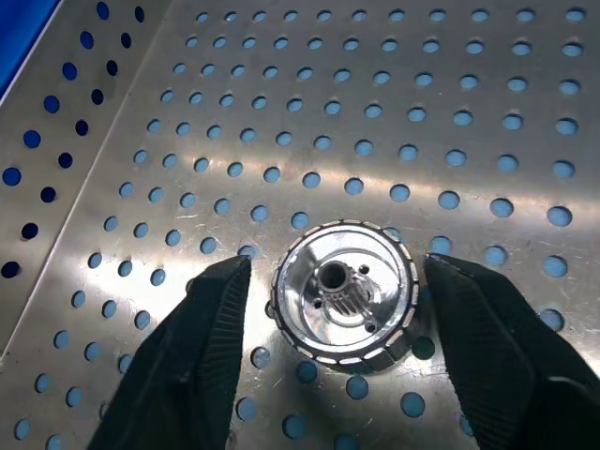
Comparing the surface at [240, 25] with the roller located at [343, 302], the object at greater depth is the surface at [240, 25].
The camera is separated from the surface at [295, 418] by 112 mm.
Relative to the camera, the surface at [62, 389] sits at a depth of 133 mm.
Between the surface at [311, 371] and the surface at [224, 303], the one that comes first in depth is the surface at [224, 303].
Looking through the camera, the surface at [301, 243] is about 108 mm away.
The range from the camera to the surface at [521, 272] is 111 mm.
